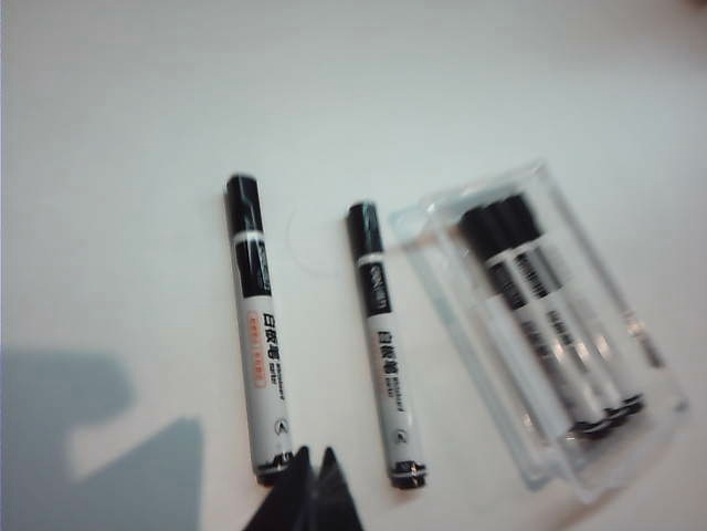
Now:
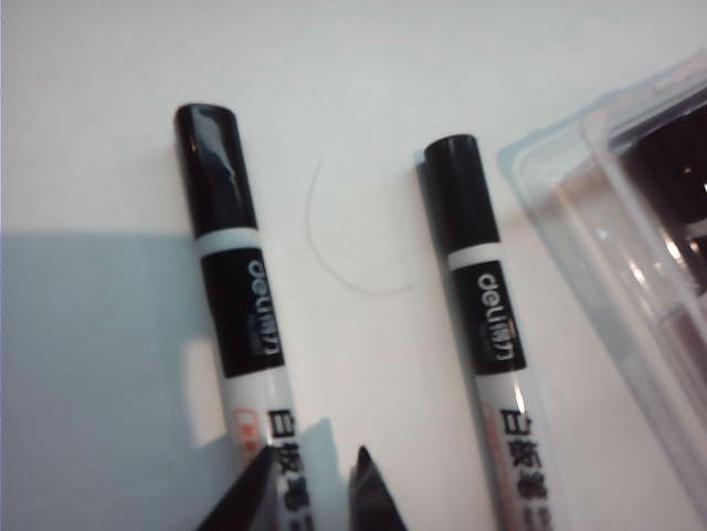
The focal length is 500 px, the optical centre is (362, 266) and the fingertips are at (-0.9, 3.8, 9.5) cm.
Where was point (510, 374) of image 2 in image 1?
[383, 314]
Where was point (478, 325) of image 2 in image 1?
[369, 291]
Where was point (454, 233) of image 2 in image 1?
[361, 249]
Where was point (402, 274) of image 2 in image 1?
[333, 268]
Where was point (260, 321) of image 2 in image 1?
[262, 273]
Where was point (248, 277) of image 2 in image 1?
[257, 253]
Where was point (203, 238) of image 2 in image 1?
[237, 234]
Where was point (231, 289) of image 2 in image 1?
[249, 258]
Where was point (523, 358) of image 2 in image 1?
[390, 308]
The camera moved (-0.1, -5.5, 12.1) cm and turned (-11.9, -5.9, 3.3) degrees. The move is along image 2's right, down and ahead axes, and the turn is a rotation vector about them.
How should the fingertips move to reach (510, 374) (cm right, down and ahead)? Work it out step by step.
Match in image 1: (383, 314)
Lens distortion: small
With the camera's turn undone = (383, 314) rotated by (11.9, 5.9, -3.3) degrees = (435, 207)
Shift in y = 207 - 374 = -167 px
Pixels from centre = 207 - 266 = -59 px
Depth = (focal length * move down - pixels from centre * move ahead) / shift = (500 * (-5.5) - (-59) * 12.1) / (-167) = (-2750 - (-713.9)) / (-167) = -2036.1 / (-167) = 12.2 cm
Right of the camera = (x - centre x) * depth / focal length = (510 - 362) * 12.2 / 500 = 3.6 cm
Down from the camera = (y - centre y) * depth / focal length = (374 - 266) * 12.2 / 500 = 2.6 cm
From the fingertips = (right, down, depth) - fingertips = (3.6, 2.6, 12.2) - (-0.9, 3.8, 9.5) = (4.5, -1.2, 2.7) cm
Between the fingers? no
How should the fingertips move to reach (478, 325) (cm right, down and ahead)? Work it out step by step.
Match in image 1: (369, 291)
Lens distortion: small
With the camera's turn undone = (369, 291) rotated by (11.9, 5.9, -3.3) degrees = (420, 184)
Shift in y = 184 - 325 = -141 px
Pixels from centre = 184 - 266 = -82 px
Depth = (focal length * move down - pixels from centre * move ahead) / shift = (500 * (-5.5) - (-82) * 12.1) / (-141) = (-2750 - (-992.2)) / (-141) = -1757.8 / (-141) = 12.5 cm
Right of the camera = (x - centre x) * depth / focal length = (478 - 362) * 12.5 / 500 = 2.9 cm
Down from the camera = (y - centre y) * depth / focal length = (325 - 266) * 12.5 / 500 = 1.5 cm
From the fingertips = (right, down, depth) - fingertips = (2.9, 1.5, 12.5) - (-0.9, 3.8, 9.5) = (3.8, -2.3, 3.0) cm
Between the fingers? no
